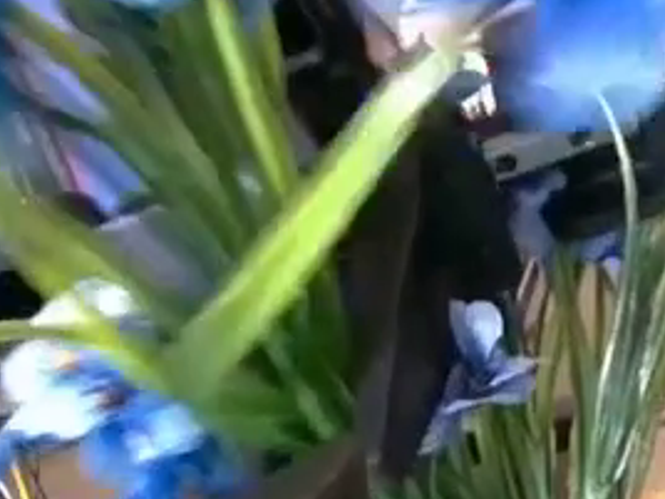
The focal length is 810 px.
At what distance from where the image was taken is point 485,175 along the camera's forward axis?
0.18 m

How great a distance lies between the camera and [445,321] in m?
0.18

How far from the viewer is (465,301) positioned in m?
0.18

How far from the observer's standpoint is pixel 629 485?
19.8 centimetres

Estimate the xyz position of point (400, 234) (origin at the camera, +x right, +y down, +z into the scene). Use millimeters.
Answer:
(14, -3, 167)

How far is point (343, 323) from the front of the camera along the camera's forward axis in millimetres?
159

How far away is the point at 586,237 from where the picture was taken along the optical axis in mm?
192

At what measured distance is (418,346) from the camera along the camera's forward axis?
6.47 inches

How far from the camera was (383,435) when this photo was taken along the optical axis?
146 millimetres

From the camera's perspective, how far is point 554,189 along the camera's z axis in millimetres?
192
